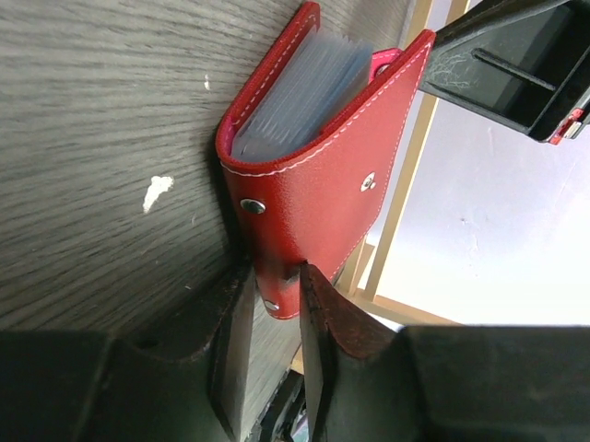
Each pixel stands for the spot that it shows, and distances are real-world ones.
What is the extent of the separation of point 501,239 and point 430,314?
238 mm

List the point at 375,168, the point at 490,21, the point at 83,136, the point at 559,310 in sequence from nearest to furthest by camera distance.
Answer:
the point at 83,136 < the point at 375,168 < the point at 490,21 < the point at 559,310

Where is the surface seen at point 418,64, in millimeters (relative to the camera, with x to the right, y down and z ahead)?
(39, -49, 127)

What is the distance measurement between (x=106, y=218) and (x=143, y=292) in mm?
25

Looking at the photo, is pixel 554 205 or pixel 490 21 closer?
pixel 490 21

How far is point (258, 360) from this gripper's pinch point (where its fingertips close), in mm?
91

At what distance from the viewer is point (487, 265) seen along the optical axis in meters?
0.61

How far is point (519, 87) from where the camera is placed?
20.7 centimetres

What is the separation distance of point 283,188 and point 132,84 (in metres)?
0.05

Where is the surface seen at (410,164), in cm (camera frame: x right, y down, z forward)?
(10.7, -5.3, 37.5)

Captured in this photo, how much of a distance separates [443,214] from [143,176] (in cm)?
59.0

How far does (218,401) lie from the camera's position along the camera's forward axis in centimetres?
8.2

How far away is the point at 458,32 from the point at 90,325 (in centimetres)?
19.0

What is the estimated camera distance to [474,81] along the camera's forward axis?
19.7cm

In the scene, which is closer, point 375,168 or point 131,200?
point 131,200

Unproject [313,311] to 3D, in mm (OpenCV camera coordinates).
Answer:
(5, 22, 98)

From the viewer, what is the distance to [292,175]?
101mm

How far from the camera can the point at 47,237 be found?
61 millimetres

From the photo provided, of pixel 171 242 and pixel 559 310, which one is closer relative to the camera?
pixel 171 242

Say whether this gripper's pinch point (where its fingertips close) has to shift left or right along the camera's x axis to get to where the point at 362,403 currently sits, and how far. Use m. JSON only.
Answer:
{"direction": "right", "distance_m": 0.017}

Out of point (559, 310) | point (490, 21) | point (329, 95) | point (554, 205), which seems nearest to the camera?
point (329, 95)

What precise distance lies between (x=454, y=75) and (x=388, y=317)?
0.29 m

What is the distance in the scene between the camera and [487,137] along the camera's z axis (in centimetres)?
55.8

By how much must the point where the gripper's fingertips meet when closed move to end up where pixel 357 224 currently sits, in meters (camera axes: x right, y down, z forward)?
(0.035, -0.017, 0.027)

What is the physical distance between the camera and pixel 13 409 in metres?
0.03

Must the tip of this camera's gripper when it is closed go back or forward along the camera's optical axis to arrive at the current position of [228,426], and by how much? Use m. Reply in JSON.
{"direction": "back", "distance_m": 0.050}

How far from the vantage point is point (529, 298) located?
60.3cm
